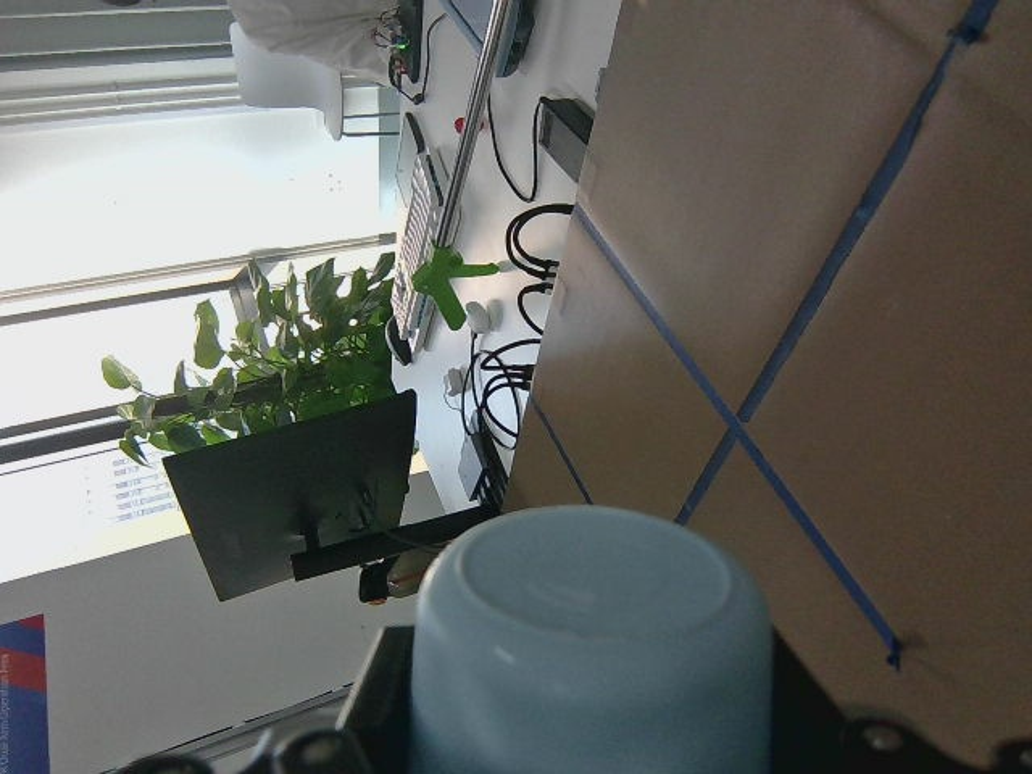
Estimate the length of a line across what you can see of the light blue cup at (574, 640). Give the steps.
Actual size ≈ 5.5 cm
Opposite edges: (415, 640), (771, 640)
Size in the image = 771 - 415 = 356 px
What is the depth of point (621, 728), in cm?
9.9
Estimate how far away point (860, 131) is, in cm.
34.9
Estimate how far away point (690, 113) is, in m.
0.46
